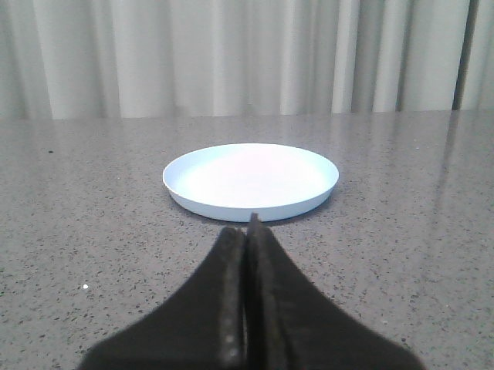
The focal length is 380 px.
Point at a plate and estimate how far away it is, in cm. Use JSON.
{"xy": [225, 183], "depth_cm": 42.1}
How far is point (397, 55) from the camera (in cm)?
73.0
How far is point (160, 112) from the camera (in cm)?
73.9
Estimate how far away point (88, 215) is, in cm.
35.5
